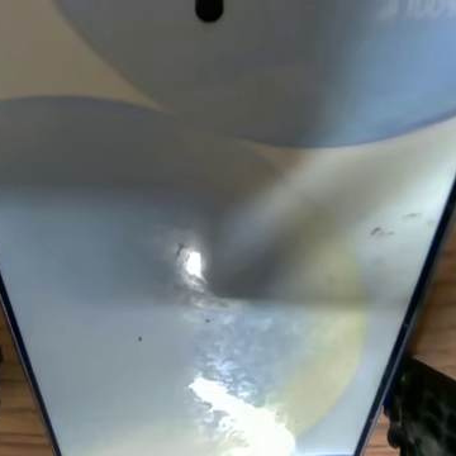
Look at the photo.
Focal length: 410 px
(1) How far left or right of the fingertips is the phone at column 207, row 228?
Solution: 0.3 centimetres to the right
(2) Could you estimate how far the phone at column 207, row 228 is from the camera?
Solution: 6.5 centimetres
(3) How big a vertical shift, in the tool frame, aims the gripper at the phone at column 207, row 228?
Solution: 4.4 centimetres up
